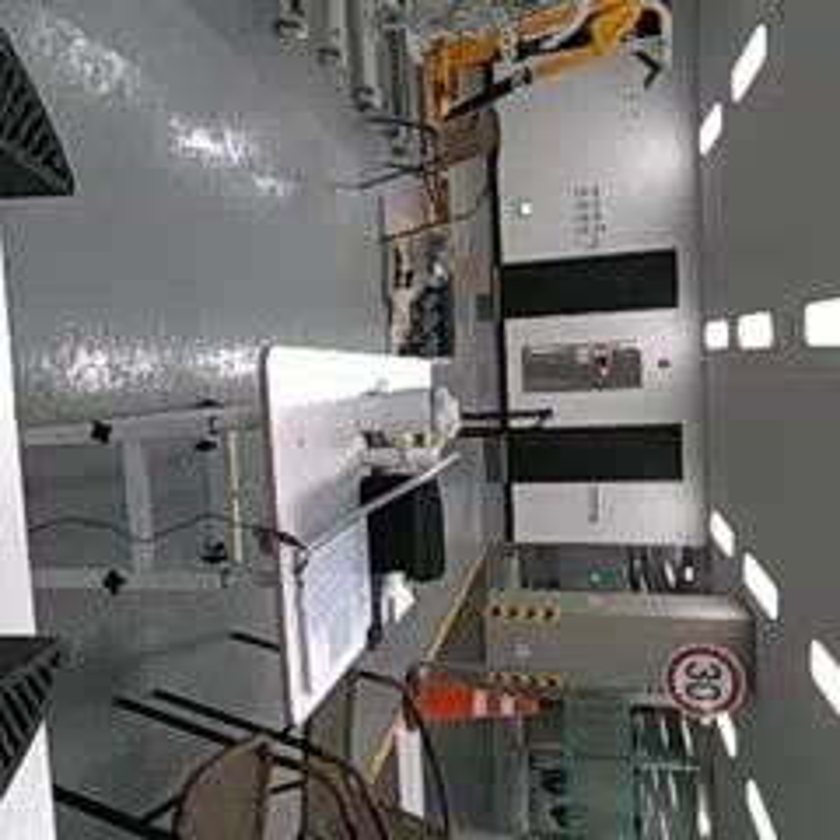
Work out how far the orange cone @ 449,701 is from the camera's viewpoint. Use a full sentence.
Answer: From the viewpoint of this photo, the orange cone @ 449,701 is 4.7 meters away.
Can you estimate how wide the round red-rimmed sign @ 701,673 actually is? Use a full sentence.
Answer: The span of the round red-rimmed sign @ 701,673 from edge to edge is 0.4 meters.
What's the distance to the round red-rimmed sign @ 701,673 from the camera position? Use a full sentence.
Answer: Measured from the camera, the round red-rimmed sign @ 701,673 is 4.5 meters away.
